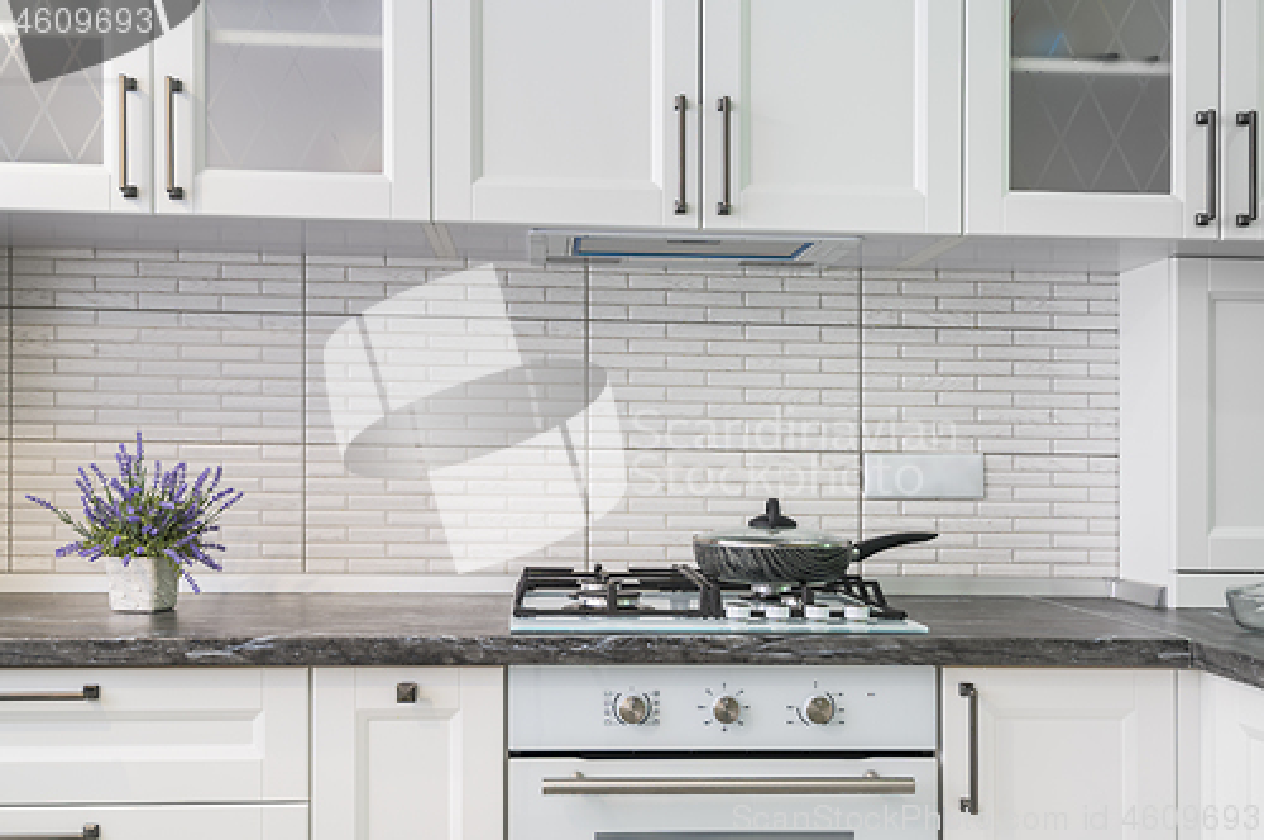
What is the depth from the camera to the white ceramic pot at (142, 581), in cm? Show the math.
Edges: (107, 583), (179, 583)
Actual span across the line of sight: about 13.0 cm
Span in the image = 179 - 107 = 72 px
Focal length: about 1030 px
Depth = focal length * actual span / span in the image = 1030 * 13.0 / 72 = 186.0 cm
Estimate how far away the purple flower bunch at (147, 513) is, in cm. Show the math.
Edges: (25, 495), (225, 547)
Actual span across the line of sight: about 37.9 cm
Span in the image = sqrt((225 - 25)^2 + (547 - 495)^2) = 207 px
Depth = focal length * actual span / span in the image = 1030 * 37.9 / 207 = 188.6 cm
